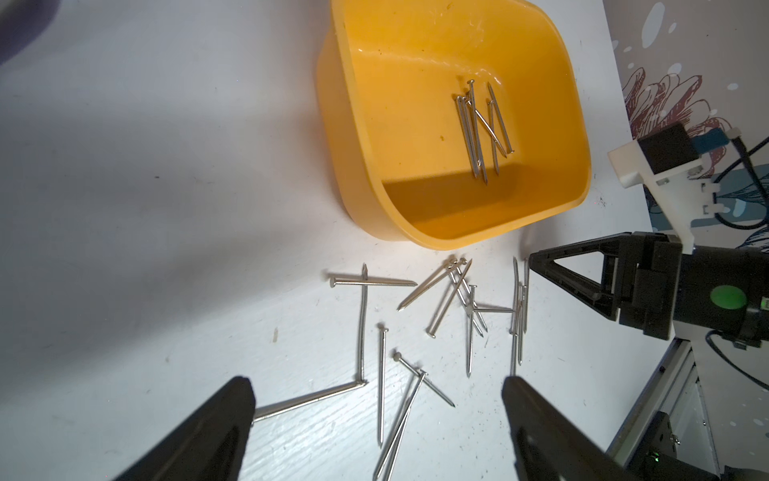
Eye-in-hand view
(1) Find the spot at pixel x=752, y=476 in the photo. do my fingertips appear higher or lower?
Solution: Higher.
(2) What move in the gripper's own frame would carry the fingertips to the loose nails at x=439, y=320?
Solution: Right 1.9 inches, down 2.7 inches, forward 4.1 inches.
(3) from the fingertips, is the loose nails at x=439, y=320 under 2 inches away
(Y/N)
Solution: N.
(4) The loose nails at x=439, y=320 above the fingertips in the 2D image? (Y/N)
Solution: Y.
